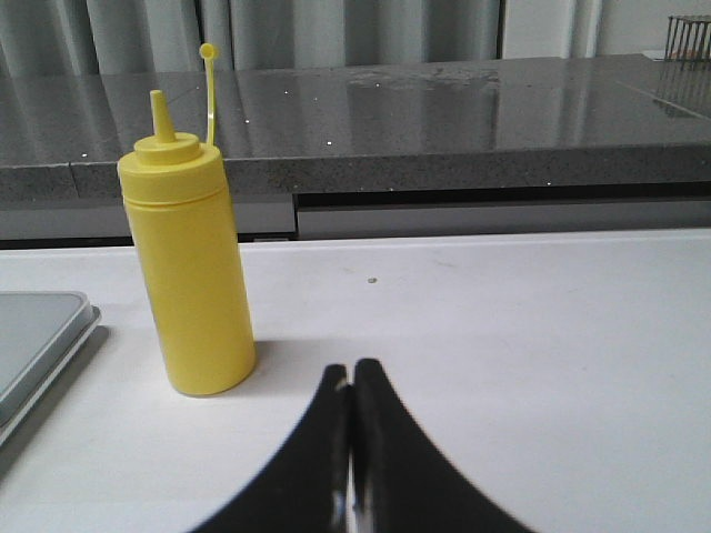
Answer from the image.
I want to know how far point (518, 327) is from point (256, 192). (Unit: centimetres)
~29.1 centimetres
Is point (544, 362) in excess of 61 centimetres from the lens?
No.
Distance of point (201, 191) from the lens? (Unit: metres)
0.311 metres, roughly.
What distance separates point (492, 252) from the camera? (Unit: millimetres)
Looks like 533 millimetres.
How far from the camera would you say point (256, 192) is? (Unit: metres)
It's 0.556 metres away.
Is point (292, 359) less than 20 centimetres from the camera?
No.
